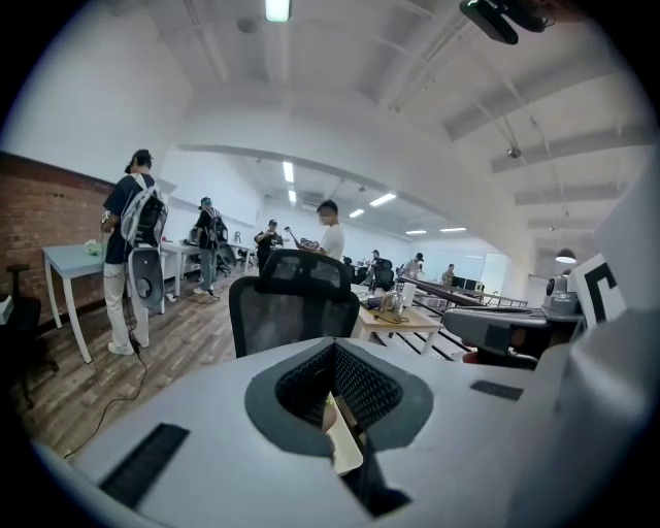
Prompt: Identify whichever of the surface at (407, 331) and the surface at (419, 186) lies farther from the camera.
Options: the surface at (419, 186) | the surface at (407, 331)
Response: the surface at (419, 186)

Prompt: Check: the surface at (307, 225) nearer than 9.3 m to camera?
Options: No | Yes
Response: Yes

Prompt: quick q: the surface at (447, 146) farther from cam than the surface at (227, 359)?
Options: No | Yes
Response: Yes

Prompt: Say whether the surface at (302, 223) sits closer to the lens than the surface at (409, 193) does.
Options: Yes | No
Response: No

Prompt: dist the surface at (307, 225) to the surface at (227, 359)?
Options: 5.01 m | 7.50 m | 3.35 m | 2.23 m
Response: 5.01 m

